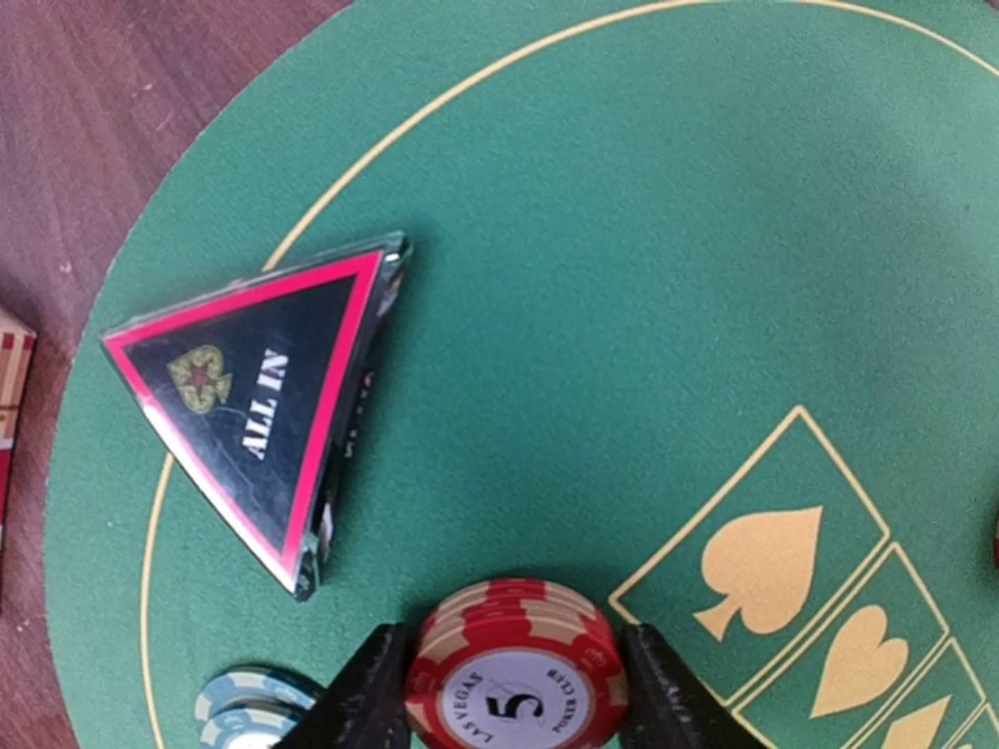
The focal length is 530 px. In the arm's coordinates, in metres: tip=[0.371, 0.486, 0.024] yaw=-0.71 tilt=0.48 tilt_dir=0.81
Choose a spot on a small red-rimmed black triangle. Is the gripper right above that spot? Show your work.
Small red-rimmed black triangle: at (247, 375)
Spot straight below the gripper: (515, 654)
Gap right in the picture ≈ -0.046 m
Gap up in the picture ≈ 0.054 m
Picture right, in the arm's axes = (cos(yaw), sin(yaw)) = (cos(-0.71), sin(-0.71)) = (0.758, -0.652)
Picture up, in the arm's axes = (-sin(yaw), cos(yaw)) = (0.652, 0.758)
Move = gap right × picture right + gap up × picture up = -0.046 × (0.758, -0.652) + 0.054 × (0.652, 0.758) = (0.000, 0.071) m
Target = tip + move = (0.371, 0.486) + (0.000, 0.071) = (0.371, 0.557) m
Distance to move = √(0.000² + 0.071²) = 0.071 m
Lined up (within 0.02 m)? 0.071 ≥ 0.02, so no
